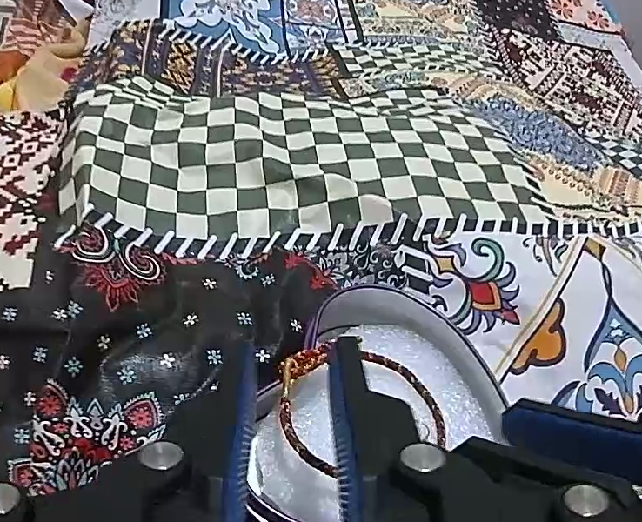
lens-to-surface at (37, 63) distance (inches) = 18
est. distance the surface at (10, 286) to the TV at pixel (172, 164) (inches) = can't see any TV
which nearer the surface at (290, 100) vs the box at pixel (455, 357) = box at pixel (455, 357)
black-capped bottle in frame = false
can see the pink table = false
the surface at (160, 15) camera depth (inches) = 18
